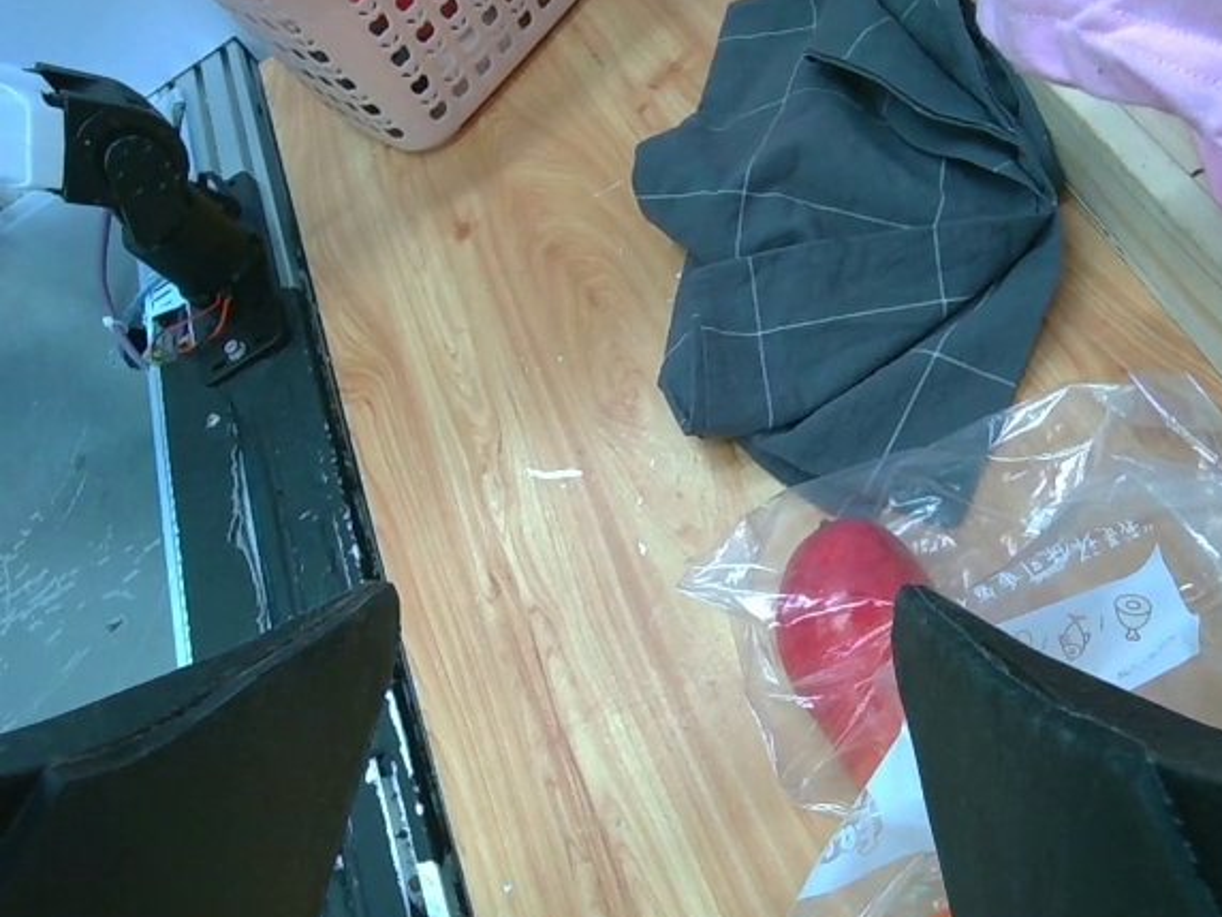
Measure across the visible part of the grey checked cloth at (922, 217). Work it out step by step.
True span ≈ 17.7 cm
Endpoints: (686, 249), (1057, 200)
Span in the image = sqrt((1057 - 686)^2 + (249 - 200)^2) = 374 px
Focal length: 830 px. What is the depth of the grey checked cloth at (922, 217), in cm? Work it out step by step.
Depth = focal length * true span / span in the image = 830 * 17.7 / 374 = 39.3 cm
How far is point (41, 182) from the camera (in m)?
0.473
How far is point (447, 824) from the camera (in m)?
0.388
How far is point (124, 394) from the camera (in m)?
0.599
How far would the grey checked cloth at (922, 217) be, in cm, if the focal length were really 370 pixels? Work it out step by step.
Depth = focal length * true span / span in the image = 370 * 17.7 / 374 = 17.5 cm
